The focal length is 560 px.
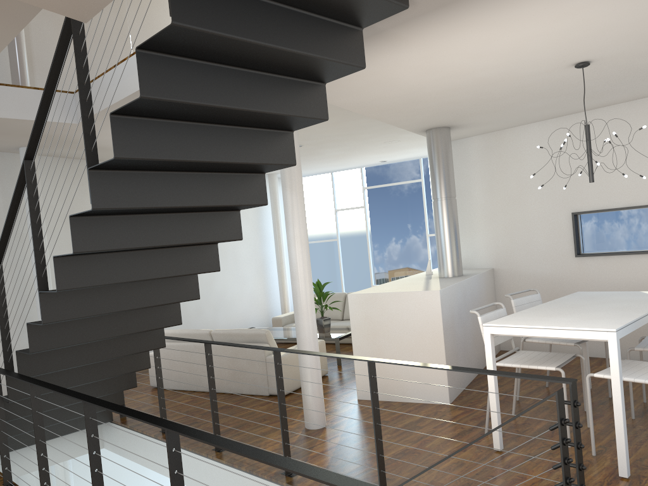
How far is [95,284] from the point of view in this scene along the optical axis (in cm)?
276

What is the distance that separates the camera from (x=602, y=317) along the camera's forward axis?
301 centimetres

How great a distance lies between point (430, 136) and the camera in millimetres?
5083

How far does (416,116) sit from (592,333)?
2353 millimetres

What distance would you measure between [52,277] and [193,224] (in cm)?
347

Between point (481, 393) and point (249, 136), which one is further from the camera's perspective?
point (481, 393)

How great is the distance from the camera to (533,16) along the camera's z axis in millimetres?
2531

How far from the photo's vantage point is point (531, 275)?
214 inches

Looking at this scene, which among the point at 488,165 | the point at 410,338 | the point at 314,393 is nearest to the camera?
the point at 314,393

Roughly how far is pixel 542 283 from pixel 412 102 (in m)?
2.41

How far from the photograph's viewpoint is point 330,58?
2.23m

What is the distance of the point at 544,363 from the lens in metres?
3.27

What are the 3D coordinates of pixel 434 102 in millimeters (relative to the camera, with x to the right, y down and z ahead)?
(799, -1120, 4058)

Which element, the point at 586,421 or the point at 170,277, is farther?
the point at 586,421

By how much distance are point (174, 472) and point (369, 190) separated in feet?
24.8

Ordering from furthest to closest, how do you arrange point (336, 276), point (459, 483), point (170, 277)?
point (336, 276)
point (170, 277)
point (459, 483)

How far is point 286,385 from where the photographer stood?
4762 millimetres

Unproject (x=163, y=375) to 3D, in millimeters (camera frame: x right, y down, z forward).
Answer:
(-1545, 1136, 5404)

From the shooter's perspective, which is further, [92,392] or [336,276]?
[336,276]

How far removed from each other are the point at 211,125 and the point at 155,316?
1.55 meters

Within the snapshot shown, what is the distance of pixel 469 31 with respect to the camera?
2.66 m

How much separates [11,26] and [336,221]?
7024 mm

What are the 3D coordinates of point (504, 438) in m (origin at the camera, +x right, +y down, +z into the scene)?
(1.08, 1.08, 3.35)
